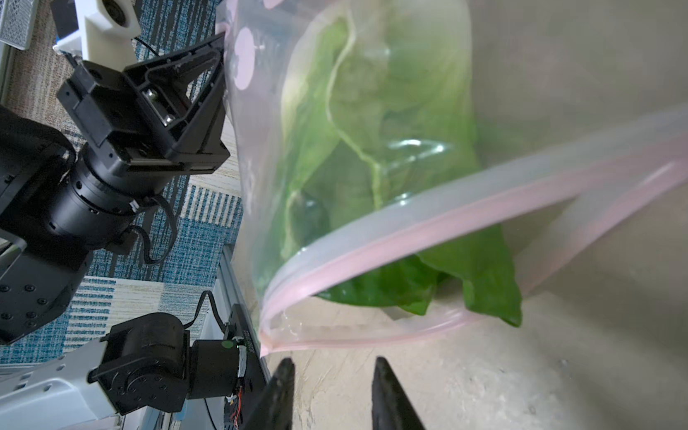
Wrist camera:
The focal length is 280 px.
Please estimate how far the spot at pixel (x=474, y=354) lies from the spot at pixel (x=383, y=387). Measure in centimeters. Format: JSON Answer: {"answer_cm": 7.8}
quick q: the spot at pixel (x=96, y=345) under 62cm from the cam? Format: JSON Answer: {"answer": true}
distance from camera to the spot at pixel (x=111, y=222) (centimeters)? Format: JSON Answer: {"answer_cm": 22.7}
